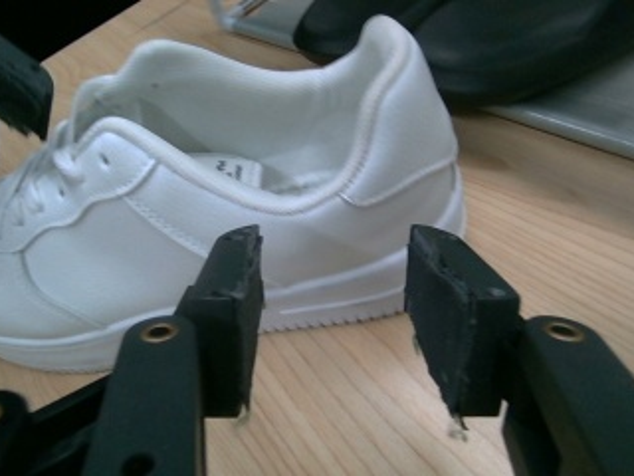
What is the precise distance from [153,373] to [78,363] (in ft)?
0.547

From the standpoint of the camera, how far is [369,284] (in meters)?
0.170

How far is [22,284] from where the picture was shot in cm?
17.5

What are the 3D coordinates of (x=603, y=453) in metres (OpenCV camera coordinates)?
(0.033, 0.025, 0.050)

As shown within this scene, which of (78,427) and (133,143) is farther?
(133,143)

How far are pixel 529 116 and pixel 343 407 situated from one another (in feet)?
0.567

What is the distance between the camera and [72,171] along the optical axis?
153mm

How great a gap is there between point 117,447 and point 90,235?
0.434ft

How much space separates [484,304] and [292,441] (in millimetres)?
118

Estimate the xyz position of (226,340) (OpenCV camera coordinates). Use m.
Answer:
(-0.015, 0.017, 0.072)

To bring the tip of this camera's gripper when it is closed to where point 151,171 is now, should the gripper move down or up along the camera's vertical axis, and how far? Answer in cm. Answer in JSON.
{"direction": "up", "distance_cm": 3.1}

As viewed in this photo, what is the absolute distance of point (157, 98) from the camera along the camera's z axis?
17.6 centimetres

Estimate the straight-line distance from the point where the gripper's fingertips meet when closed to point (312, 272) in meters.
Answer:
0.052

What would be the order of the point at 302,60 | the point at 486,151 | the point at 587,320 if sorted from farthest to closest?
1. the point at 302,60
2. the point at 486,151
3. the point at 587,320

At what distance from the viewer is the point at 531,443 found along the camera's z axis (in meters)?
0.068

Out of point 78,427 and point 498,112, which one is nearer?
point 78,427

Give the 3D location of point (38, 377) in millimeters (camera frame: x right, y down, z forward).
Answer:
(-139, 70, 208)

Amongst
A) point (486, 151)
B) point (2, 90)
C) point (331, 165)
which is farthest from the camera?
point (486, 151)

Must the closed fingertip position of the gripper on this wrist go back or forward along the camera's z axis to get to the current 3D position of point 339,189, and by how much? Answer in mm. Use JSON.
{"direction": "forward", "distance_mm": 30}

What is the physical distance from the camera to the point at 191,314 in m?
0.071

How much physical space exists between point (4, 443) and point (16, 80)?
0.135m

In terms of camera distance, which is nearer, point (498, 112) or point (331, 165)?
point (331, 165)

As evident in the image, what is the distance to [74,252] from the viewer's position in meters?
0.165

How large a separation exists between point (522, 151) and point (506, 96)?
0.095 feet

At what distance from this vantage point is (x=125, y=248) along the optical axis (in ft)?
0.528

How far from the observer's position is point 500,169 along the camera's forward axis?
218 millimetres

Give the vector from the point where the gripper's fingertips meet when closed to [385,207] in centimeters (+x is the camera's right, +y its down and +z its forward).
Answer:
(1.9, -1.9, 3.6)
